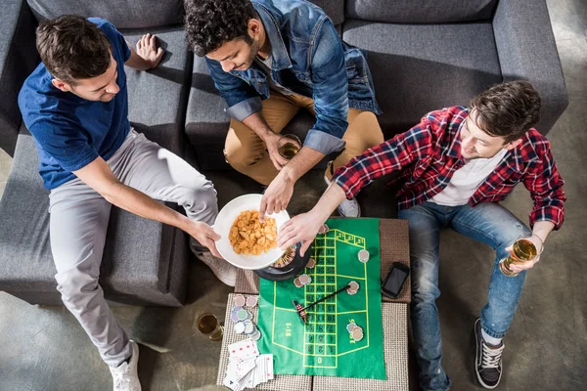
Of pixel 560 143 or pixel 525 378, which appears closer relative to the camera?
pixel 525 378

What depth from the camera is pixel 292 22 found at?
1696mm

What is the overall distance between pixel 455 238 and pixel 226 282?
1.24 meters

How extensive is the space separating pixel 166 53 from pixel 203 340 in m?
1.51

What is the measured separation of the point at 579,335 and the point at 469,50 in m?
1.52

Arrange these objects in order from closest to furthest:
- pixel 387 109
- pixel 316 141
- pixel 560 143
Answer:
1. pixel 316 141
2. pixel 387 109
3. pixel 560 143

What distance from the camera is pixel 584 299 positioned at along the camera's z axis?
7.57 ft

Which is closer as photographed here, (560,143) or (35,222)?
(35,222)

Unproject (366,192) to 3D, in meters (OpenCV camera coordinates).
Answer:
(0.41, -0.02, 2.59)

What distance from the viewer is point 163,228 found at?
2.04 m

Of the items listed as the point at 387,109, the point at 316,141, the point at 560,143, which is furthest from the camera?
the point at 560,143

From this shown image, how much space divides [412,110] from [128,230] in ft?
4.74

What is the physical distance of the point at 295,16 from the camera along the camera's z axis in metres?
1.70

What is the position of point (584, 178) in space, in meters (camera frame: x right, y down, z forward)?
(1.65, -0.10, 2.59)

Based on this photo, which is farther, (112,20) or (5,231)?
(112,20)

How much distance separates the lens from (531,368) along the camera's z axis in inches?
85.7

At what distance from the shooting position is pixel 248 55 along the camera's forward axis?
1.58 metres

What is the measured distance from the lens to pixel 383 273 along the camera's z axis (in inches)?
70.2

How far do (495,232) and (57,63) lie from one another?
71.6 inches

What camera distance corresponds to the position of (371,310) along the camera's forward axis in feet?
5.65

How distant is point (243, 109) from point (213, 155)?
1.63 feet

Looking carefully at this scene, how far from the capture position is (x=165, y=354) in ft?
7.49

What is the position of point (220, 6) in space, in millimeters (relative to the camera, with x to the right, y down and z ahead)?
(-226, -587, 1417)
